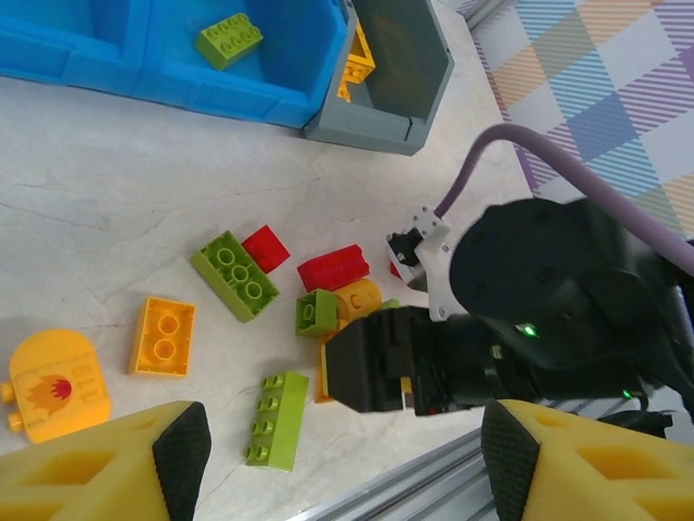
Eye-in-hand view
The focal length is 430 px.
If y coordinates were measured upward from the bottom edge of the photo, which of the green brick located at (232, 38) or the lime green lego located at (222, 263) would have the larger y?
the green brick

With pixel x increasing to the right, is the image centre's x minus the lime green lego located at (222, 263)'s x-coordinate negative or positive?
positive

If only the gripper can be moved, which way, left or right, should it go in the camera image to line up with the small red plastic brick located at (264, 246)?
left

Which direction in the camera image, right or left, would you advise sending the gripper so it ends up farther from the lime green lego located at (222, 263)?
right

